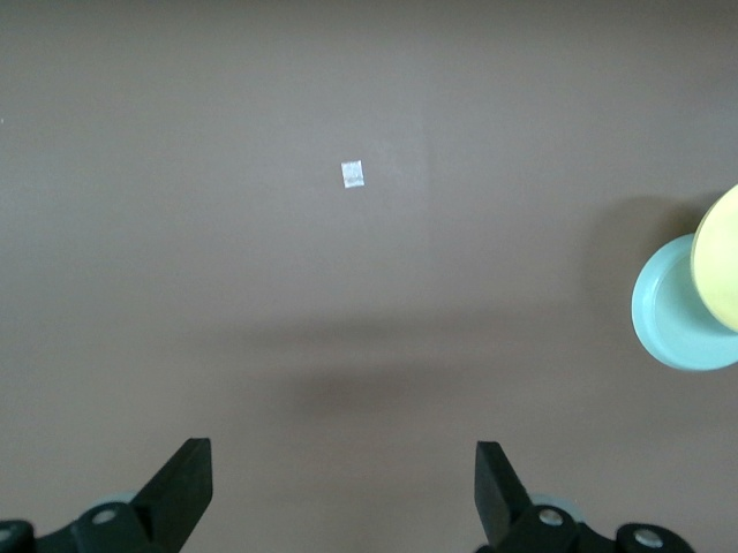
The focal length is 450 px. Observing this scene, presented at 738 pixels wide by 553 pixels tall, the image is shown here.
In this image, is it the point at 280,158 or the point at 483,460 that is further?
the point at 280,158

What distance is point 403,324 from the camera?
570mm

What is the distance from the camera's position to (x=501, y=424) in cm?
58.8

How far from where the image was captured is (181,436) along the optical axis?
582 mm

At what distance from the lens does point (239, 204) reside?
548 millimetres

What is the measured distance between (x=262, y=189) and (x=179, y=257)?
135 mm

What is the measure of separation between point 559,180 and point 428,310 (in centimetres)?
23.0

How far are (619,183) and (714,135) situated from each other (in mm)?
129

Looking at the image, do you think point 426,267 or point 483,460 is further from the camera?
point 426,267

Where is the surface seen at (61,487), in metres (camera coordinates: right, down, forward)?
(-0.413, 0.274, 0.588)

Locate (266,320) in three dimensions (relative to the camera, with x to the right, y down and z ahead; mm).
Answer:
(-134, 50, 566)

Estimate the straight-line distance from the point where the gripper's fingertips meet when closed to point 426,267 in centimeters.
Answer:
41.3

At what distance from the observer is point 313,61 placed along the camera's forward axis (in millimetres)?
530

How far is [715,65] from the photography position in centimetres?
53.8

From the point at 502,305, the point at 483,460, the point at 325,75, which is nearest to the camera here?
the point at 483,460

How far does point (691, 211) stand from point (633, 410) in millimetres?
268

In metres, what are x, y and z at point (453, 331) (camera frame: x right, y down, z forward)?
(0.104, 0.064, 0.572)

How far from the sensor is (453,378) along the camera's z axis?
0.579 metres

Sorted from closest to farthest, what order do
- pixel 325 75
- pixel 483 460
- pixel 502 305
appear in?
pixel 483 460
pixel 325 75
pixel 502 305

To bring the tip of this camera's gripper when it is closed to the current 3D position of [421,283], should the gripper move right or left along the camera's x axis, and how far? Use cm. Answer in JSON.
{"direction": "right", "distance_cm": 7.2}

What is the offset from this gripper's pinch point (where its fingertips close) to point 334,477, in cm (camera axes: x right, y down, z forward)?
(-4.0, 19.9, 42.9)

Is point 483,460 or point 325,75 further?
point 325,75

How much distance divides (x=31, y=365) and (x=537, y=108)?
71.4 centimetres

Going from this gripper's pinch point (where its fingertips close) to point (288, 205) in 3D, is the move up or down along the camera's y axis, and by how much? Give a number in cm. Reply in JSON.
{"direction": "up", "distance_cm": 15.6}

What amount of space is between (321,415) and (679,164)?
0.554 metres

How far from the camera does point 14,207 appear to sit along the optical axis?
0.543 metres

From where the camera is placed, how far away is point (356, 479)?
59.4 centimetres
